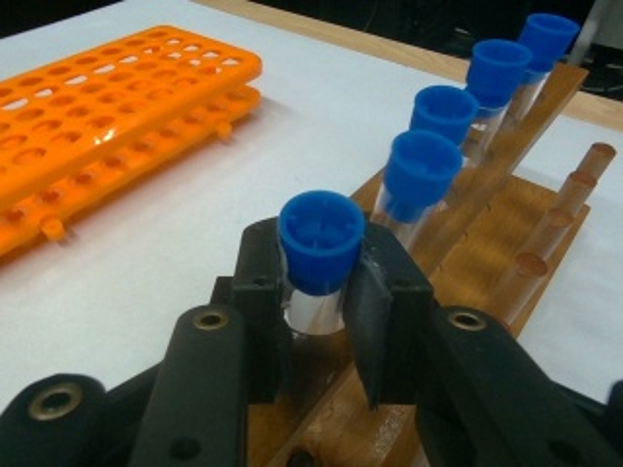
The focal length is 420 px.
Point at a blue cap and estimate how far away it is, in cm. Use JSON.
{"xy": [320, 218], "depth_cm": 8.9}
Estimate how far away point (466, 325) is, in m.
0.069
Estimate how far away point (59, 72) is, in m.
0.316
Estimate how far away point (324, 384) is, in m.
0.093
